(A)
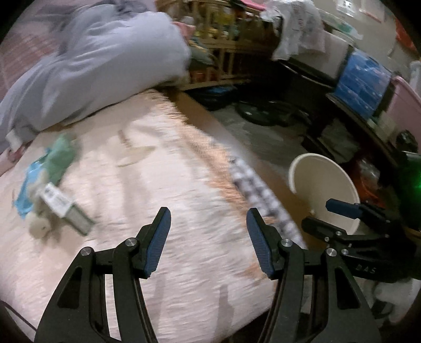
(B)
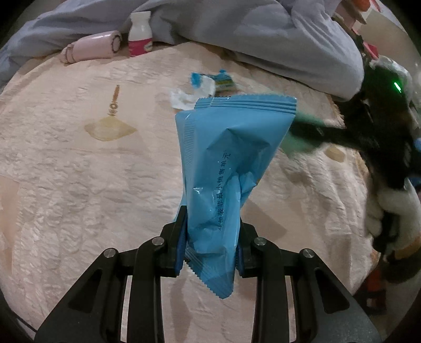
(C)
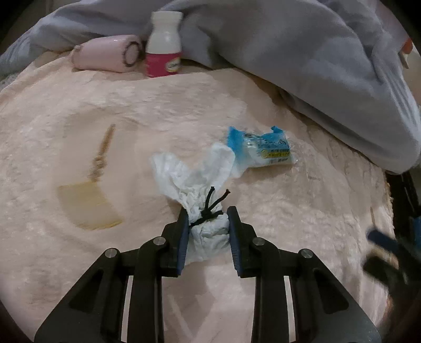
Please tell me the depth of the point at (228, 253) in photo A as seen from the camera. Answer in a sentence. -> The point at (228, 253) in photo A appears at a camera distance of 6.5 inches.
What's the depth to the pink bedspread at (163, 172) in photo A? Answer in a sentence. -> Along the camera's viewing axis, the pink bedspread at (163, 172) in photo A is 8.9 inches out.
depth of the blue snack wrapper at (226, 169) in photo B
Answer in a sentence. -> Seen from the camera, the blue snack wrapper at (226, 169) in photo B lies at a depth of 3.0 inches.
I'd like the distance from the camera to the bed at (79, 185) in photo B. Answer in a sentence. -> Along the camera's viewing axis, the bed at (79, 185) in photo B is 5.5 inches out.
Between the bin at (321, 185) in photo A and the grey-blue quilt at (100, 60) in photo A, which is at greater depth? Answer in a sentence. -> Ranking the bin at (321, 185) in photo A and the grey-blue quilt at (100, 60) in photo A by depth, the farther comes out as the bin.
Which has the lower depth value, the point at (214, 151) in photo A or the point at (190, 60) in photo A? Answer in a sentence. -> When the point at (214, 151) in photo A and the point at (190, 60) in photo A are compared by distance to the camera, the closer is the point at (214, 151) in photo A.
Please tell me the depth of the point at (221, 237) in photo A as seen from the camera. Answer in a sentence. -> The point at (221, 237) in photo A has a depth from the camera of 6.9 inches.
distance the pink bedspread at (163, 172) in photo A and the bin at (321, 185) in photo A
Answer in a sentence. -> The actual distance between the pink bedspread at (163, 172) in photo A and the bin at (321, 185) in photo A is close to 20.3 inches.
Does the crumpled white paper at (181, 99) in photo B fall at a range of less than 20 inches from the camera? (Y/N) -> Y
